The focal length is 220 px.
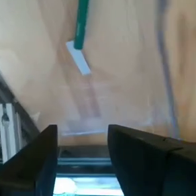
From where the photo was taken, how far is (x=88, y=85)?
23.1 cm

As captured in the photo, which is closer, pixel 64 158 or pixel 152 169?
pixel 152 169

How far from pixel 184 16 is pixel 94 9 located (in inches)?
2.67

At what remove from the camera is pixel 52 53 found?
0.656 ft

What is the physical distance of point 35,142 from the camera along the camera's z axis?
7.7 cm

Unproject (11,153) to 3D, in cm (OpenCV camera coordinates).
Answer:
(-10.6, 6.9, 25.2)

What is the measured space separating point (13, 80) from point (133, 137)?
7.28 inches

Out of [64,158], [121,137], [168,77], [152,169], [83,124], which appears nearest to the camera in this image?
[152,169]

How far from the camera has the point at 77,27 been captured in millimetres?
175

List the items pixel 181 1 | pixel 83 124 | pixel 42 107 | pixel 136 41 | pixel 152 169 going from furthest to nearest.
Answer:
1. pixel 83 124
2. pixel 42 107
3. pixel 136 41
4. pixel 181 1
5. pixel 152 169

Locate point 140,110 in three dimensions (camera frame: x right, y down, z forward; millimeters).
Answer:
(48, 14, 258)

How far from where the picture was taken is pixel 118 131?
0.327 feet

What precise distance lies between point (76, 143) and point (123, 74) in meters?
0.159

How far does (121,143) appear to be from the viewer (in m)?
0.096

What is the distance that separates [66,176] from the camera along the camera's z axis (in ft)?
1.089

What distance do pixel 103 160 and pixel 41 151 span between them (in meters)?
0.270

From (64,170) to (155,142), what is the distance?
11.01 inches

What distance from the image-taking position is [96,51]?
0.644ft

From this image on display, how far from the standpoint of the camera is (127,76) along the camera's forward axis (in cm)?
21.8

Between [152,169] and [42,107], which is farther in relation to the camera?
[42,107]

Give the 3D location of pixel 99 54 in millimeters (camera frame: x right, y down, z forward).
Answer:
(0, -40, 199)

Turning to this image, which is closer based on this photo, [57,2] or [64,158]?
[57,2]

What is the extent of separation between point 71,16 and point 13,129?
0.511 feet
